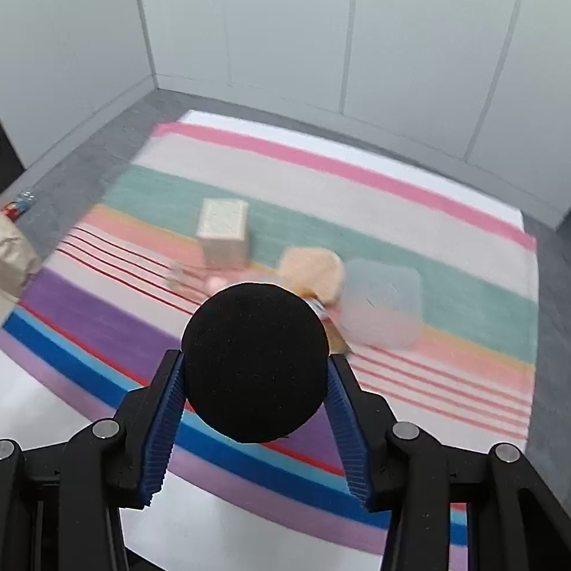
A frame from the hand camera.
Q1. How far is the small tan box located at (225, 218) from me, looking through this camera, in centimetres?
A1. 34.5 cm.

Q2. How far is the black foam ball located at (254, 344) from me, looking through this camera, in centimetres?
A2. 11.5 cm.

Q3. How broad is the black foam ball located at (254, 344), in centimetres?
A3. 4.7 cm.

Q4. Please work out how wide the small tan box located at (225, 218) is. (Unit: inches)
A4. 1.9 in.

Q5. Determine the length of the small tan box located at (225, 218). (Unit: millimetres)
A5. 70 mm.

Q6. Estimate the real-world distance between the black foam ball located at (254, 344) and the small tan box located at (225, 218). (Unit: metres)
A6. 0.243 m.

